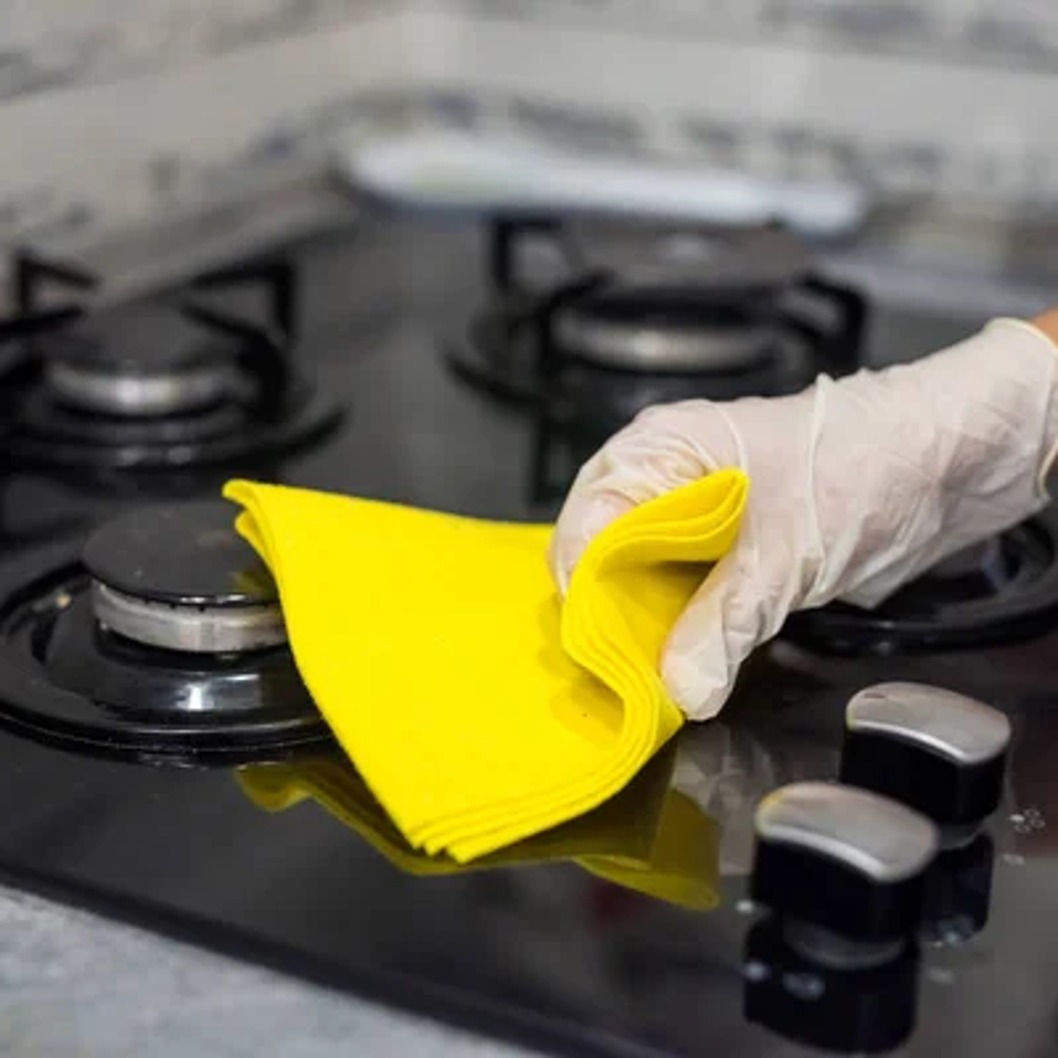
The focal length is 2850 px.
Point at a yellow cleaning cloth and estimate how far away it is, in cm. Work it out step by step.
Pixel: (485, 651)
Edge pixels: (289, 630), (654, 662)
Size in pixels = sqrt((654 - 289)**2 + (662 - 630)**2) = 366 px
Real size ~ 10.6 cm
Distance from the camera = focal length * real size / size in pixels = 2850 * 10.6 / 366 = 82.5 cm
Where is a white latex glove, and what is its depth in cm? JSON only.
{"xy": [837, 490], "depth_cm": 88.0}
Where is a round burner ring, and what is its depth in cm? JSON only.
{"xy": [141, 437], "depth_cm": 103.6}
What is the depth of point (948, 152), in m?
1.33
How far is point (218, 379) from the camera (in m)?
1.06
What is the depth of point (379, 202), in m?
1.40
